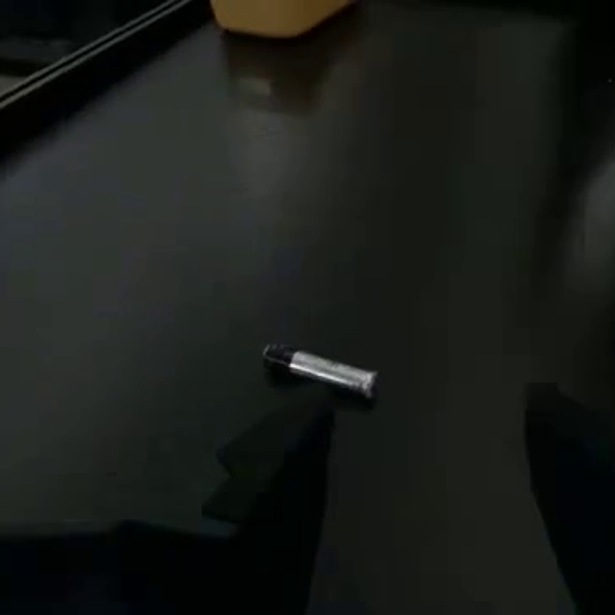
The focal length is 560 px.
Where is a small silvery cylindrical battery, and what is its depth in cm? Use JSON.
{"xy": [303, 364], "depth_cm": 21.1}
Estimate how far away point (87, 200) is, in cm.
30.3
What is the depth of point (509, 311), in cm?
23.6
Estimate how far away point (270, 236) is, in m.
0.276
